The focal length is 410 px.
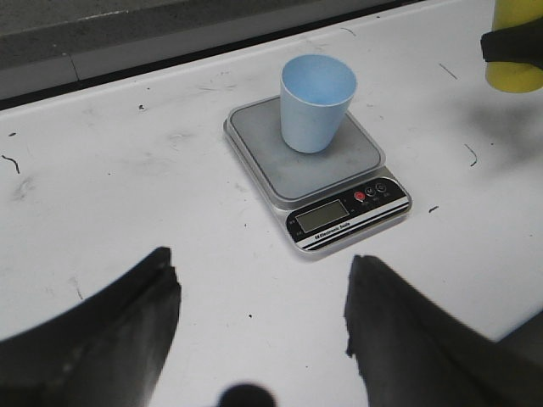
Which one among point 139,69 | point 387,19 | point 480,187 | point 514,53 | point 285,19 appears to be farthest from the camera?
point 387,19

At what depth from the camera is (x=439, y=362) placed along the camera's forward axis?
0.241 ft

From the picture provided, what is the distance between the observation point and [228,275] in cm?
40.4

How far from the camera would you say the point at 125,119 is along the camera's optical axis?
0.52m

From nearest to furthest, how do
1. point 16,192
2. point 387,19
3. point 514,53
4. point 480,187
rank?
point 514,53 < point 16,192 < point 480,187 < point 387,19

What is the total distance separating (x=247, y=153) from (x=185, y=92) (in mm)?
161

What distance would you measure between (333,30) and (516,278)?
1.455 ft

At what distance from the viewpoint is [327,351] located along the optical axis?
370 mm

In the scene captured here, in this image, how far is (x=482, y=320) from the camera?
1.309 ft

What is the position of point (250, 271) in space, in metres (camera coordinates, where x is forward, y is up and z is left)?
(0.408, -0.086, 0.021)

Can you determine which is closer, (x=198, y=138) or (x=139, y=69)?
(x=198, y=138)

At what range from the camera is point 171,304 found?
111 millimetres

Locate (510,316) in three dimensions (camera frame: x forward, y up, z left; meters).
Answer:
(0.403, -0.127, -0.229)

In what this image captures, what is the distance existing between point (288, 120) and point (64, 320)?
363 millimetres

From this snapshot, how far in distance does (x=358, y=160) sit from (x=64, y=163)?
32.8cm

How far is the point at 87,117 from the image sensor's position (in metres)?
0.51

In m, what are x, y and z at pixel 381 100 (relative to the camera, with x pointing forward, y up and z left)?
(0.578, 0.117, -0.151)

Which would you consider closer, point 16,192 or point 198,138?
point 16,192

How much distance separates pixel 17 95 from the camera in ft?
1.69

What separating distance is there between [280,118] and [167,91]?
16.9 centimetres

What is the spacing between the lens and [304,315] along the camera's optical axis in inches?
15.21

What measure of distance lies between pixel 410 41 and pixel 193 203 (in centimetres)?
45.2
